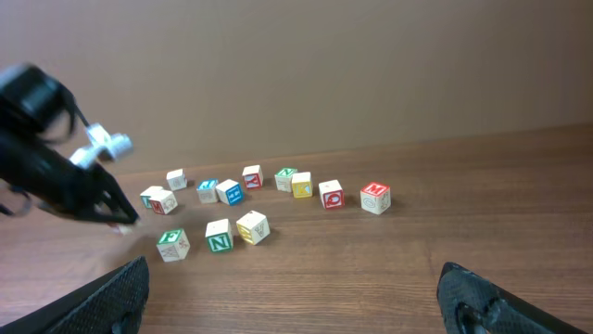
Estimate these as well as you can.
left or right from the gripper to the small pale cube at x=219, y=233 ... Left.
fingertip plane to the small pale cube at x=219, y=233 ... 24.2 cm.
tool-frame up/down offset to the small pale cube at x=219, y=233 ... Down 16.7 cm.
